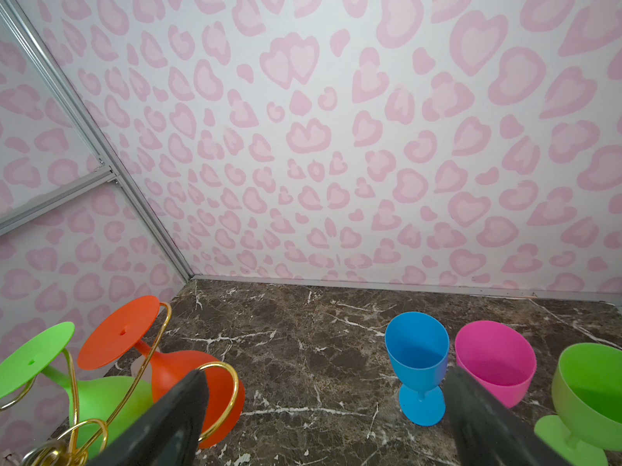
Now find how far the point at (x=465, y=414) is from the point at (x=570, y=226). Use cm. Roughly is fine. 57 centimetres.
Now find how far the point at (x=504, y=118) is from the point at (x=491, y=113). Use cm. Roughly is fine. 2 centimetres.
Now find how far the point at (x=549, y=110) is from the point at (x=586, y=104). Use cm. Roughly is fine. 4 centimetres.
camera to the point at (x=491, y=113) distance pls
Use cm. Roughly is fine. 41 centimetres.
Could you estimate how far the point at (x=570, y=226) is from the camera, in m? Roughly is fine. 0.45 metres.
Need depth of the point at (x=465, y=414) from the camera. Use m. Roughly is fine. 0.08 metres.
